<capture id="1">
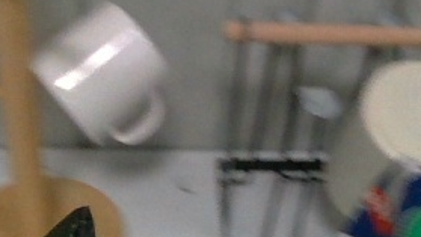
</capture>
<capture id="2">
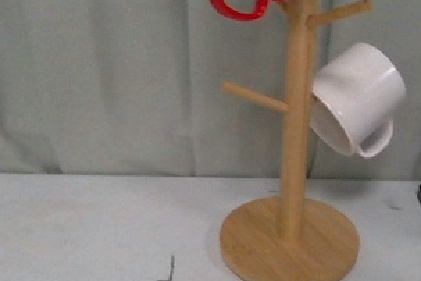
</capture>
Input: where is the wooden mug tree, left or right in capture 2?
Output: right
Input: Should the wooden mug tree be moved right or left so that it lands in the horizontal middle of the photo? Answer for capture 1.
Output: right
